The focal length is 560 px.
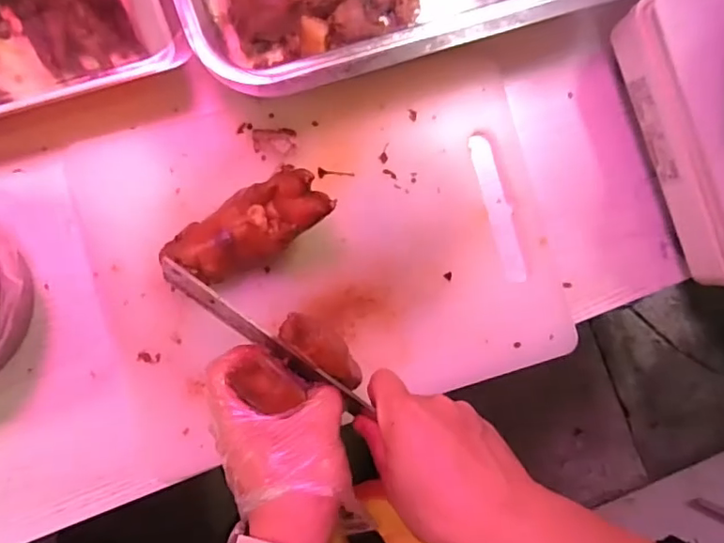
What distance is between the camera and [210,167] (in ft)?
1.61

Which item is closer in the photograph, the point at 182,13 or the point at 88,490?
the point at 182,13

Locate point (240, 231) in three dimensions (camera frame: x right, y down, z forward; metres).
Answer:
(-0.095, -0.031, 0.437)

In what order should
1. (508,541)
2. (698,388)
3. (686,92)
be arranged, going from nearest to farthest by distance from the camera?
1. (508,541)
2. (686,92)
3. (698,388)

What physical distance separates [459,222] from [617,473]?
1198mm

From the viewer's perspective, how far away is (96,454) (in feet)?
1.56

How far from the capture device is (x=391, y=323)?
0.51 metres

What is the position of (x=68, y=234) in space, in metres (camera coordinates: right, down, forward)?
(-0.258, -0.033, 0.483)

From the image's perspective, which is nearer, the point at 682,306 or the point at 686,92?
the point at 686,92

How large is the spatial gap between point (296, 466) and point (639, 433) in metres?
1.36

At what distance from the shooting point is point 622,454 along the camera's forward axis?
1429mm

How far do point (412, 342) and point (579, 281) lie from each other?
0.17 metres

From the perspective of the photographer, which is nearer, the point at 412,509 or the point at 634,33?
the point at 412,509

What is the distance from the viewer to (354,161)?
50.9 cm

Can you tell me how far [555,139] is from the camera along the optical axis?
549mm

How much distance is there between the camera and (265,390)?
32.9cm

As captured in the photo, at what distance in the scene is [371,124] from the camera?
513mm

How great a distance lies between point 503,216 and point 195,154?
28.9cm

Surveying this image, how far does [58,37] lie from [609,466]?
1480 mm

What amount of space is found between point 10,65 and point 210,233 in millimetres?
242

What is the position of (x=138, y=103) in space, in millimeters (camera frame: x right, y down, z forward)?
(-201, -150, 496)

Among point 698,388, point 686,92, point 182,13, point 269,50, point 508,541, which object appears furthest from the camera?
point 698,388

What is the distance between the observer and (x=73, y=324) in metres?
0.48
